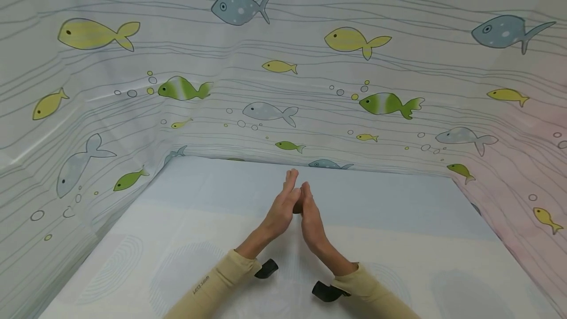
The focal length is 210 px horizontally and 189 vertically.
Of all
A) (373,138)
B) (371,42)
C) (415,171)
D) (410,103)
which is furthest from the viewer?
(415,171)

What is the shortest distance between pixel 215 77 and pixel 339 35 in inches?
13.12

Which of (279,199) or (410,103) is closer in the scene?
(279,199)

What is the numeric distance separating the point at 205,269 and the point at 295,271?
195 mm

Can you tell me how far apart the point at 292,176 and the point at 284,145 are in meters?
0.27

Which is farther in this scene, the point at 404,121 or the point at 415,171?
the point at 415,171

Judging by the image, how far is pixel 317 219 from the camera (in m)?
0.40

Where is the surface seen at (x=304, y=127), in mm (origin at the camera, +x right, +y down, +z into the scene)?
(53, -114, 658)

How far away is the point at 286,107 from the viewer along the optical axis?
24.32 inches

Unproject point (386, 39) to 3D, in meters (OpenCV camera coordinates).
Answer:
(0.228, -0.309, 0.481)

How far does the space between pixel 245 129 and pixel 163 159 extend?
0.28m

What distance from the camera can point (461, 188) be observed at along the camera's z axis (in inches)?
27.81

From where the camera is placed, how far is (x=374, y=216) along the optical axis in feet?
5.26

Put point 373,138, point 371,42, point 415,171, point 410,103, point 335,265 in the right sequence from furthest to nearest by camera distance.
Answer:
point 415,171, point 373,138, point 410,103, point 371,42, point 335,265

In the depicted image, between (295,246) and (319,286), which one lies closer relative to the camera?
(319,286)

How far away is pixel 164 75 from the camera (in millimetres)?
531

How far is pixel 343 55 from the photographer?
50.9cm

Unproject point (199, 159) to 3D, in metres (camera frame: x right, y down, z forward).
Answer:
(-0.321, -0.001, 0.756)

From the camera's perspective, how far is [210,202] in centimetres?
58.8

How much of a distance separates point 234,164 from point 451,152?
73.9cm

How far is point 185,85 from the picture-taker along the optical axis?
56.5 centimetres

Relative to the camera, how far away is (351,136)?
66.2cm

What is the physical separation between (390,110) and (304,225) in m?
0.45
